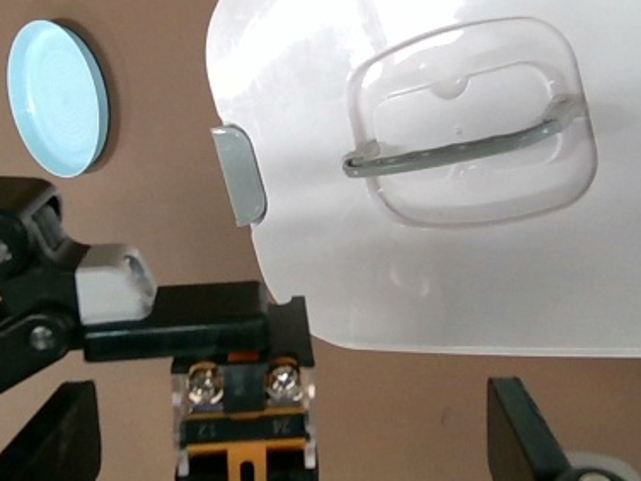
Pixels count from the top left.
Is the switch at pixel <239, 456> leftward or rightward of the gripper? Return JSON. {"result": "left"}
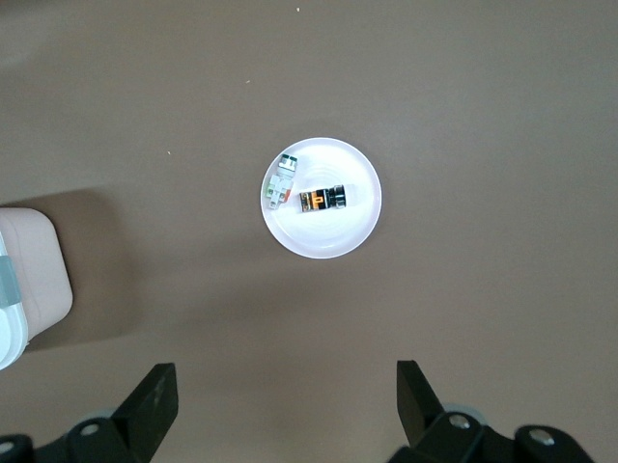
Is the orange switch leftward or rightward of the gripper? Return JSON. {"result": "right"}
